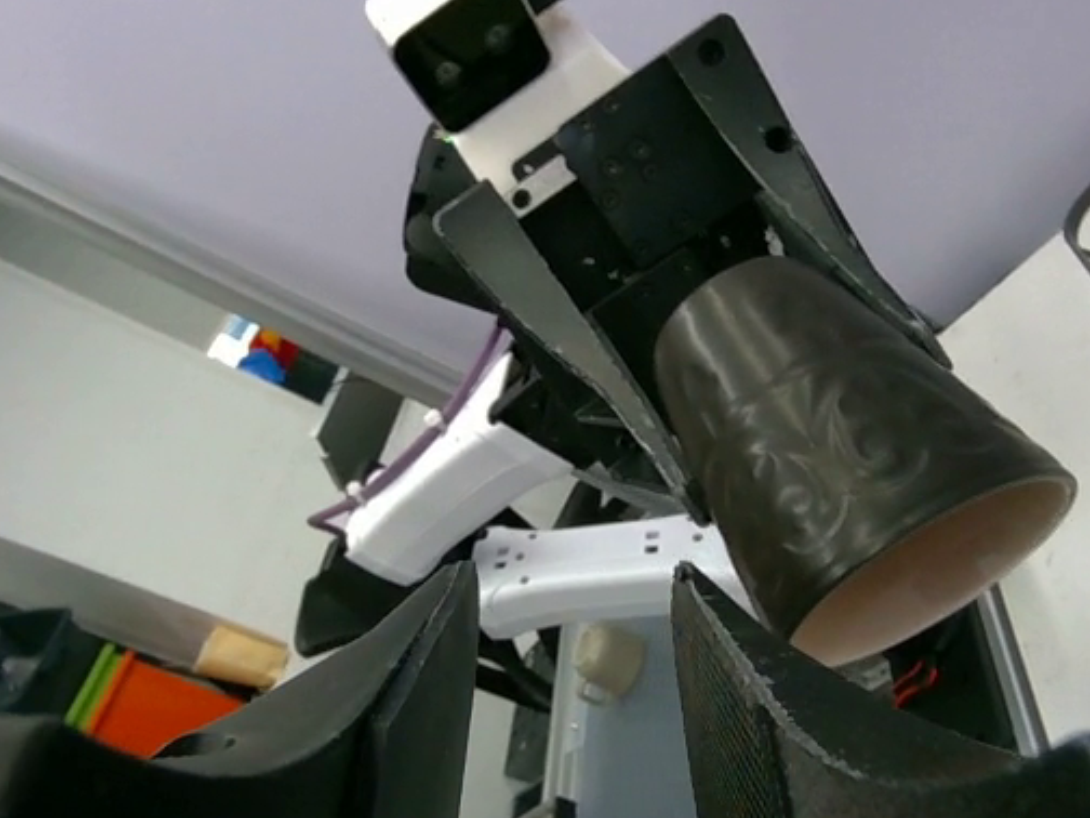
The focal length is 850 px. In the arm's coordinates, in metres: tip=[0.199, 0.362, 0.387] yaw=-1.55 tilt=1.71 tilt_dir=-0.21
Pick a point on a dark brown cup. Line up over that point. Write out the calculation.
Dark brown cup: pixel (872, 494)
Spot straight below the gripper: right of the image
Error right in the image ≈ 0.034 m (measured parallel to the ground, though from here the point appears left of the landing spot)
Error up in the image ≈ 0.006 m
Image right, in the arm's axes = (cos(yaw), sin(yaw)) = (cos(-1.55), sin(-1.55)) = (0.021, -1.000)
Image up, in the arm's axes = (-sin(yaw), cos(yaw)) = (1.000, 0.021)
Move = error right * image right + error up * image up = 0.034 * (0.021, -1.000) + 0.006 * (1.000, 0.021) = (0.007, -0.034) m
New position = tip + move = (0.199, 0.362) + (0.007, -0.034) = (0.206, 0.328) m
Length of the move = sqrt(0.007^2 + (-0.034)^2) = 0.035 m
Lined up before the move (within 0.02 m)? 0.035 >= 0.02, so no
